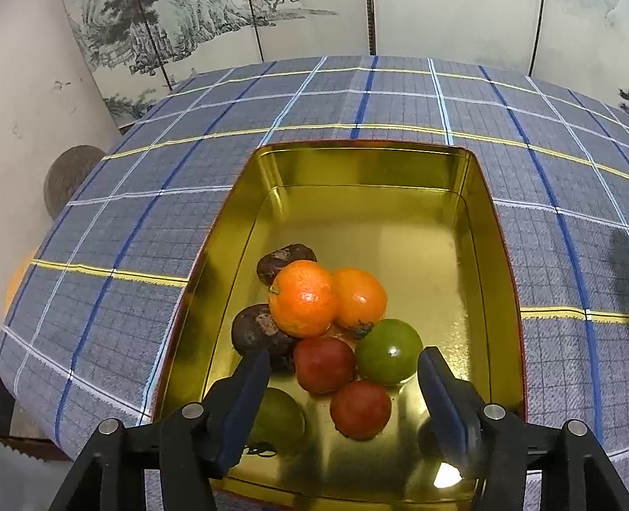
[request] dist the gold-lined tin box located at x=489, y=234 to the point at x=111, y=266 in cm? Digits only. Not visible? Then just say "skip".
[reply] 33.1
